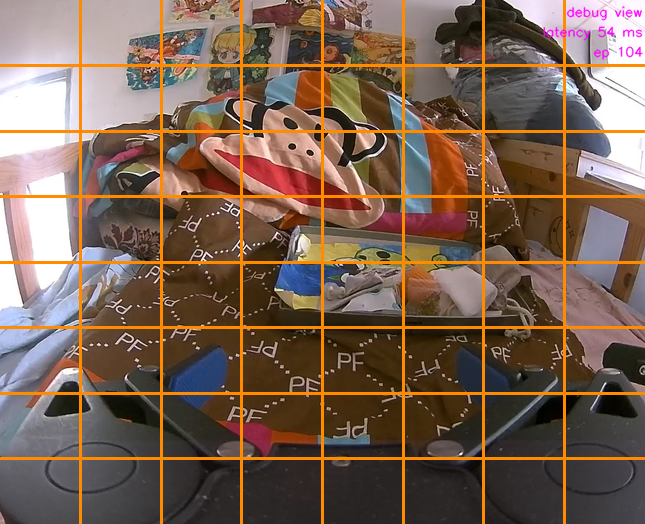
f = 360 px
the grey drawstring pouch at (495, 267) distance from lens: 19.7 inches
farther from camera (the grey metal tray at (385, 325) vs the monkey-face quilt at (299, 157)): The monkey-face quilt
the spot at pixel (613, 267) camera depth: 22.5 inches
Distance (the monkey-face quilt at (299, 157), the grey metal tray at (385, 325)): 14.5 inches
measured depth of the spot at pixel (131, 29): 48.8 inches
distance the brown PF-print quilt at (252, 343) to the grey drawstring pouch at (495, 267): 14.6 inches
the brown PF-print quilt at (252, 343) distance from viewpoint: 16.0 inches
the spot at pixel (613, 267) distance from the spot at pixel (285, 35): 56.6 inches
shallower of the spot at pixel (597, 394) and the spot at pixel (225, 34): The spot at pixel (597, 394)
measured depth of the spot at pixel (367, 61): 52.1 inches
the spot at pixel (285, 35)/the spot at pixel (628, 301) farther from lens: The spot at pixel (285, 35)
